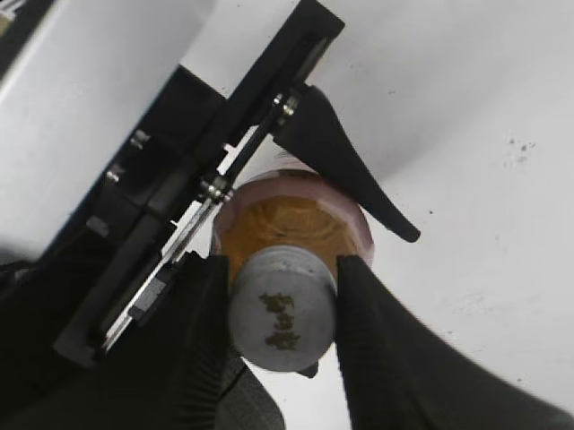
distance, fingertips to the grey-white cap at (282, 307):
16 millimetres
